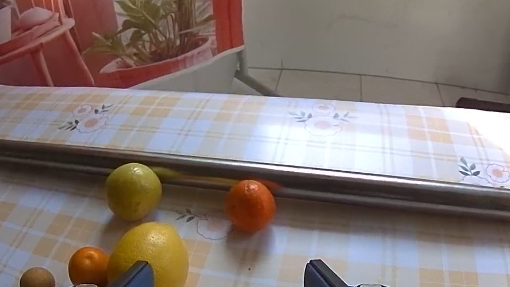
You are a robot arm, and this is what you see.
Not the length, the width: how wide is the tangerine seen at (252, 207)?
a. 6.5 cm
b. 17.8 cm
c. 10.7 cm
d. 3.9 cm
d. 3.9 cm
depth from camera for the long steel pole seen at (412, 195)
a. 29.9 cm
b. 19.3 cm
a. 29.9 cm
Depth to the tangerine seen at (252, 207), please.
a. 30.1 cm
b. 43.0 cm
a. 30.1 cm
